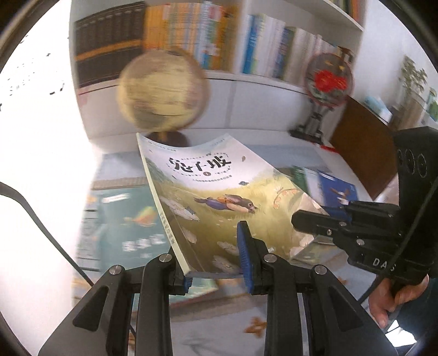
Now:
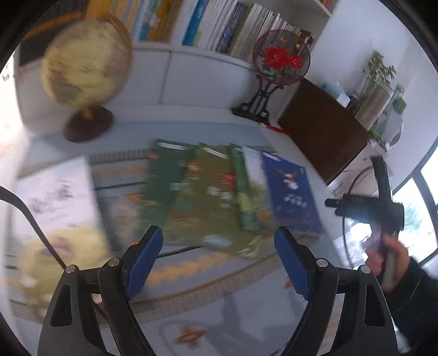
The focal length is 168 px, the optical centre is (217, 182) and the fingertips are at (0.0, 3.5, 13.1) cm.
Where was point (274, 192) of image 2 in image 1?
[330, 210]
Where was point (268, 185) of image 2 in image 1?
[325, 203]
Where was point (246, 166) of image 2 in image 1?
[307, 187]
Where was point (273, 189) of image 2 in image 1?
[329, 207]
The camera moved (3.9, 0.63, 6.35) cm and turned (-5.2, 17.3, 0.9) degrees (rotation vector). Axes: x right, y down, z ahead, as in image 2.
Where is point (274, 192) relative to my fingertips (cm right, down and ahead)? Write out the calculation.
In image 1: (330, 210)
Lens distortion: too large to triangulate
Depth by eye ~ 35.1 cm
Right of the camera ~ 12.5 cm
Down from the camera ~ 2.2 cm
Offset = (right, down, depth) - fingertips = (12.5, 2.2, 35.1) - (0.0, 3.5, 13.1) = (12.5, -1.3, 22.0) cm
If I closed now, would that point be between the fingertips? no
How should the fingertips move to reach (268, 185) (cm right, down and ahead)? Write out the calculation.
In image 1: (325, 203)
Lens distortion: too large to triangulate
Depth by eye ~ 35.7 cm
Right of the camera ~ 11.1 cm
Down from the camera ~ 0.7 cm
Offset = (right, down, depth) - fingertips = (11.1, 0.7, 35.7) - (0.0, 3.5, 13.1) = (11.1, -2.8, 22.6) cm
If I closed now, would that point be between the fingertips? no
